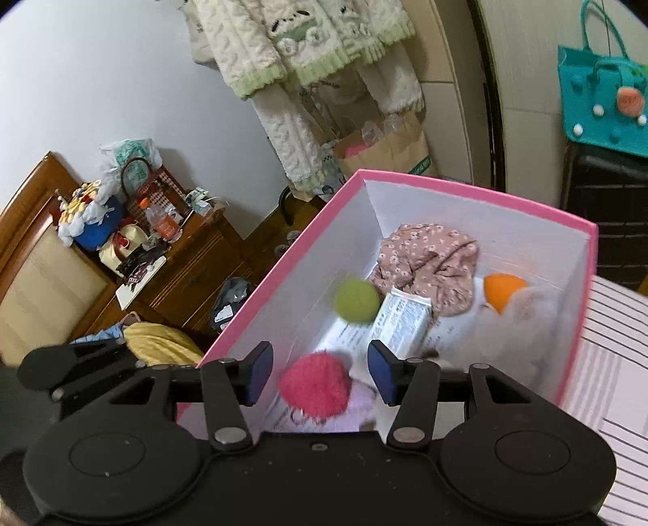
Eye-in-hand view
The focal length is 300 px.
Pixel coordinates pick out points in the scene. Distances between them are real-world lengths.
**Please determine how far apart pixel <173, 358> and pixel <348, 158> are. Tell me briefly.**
About 80.6 cm.

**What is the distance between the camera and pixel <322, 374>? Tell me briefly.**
Approximately 23.8 cm.

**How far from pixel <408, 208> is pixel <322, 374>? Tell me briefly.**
It comes to 16.2 cm.

